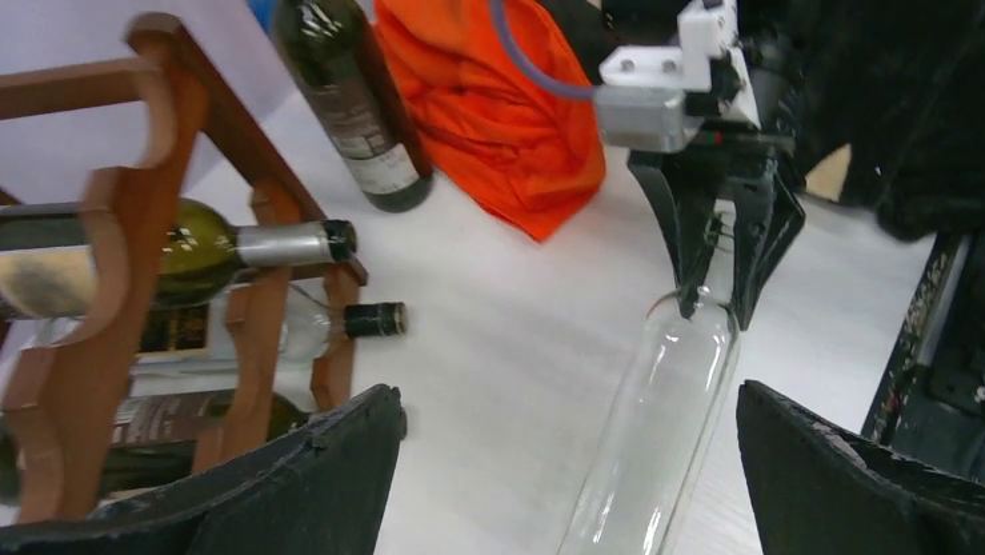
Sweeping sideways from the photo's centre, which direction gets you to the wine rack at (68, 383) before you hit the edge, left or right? Left.
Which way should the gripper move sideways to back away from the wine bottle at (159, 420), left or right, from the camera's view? Right.
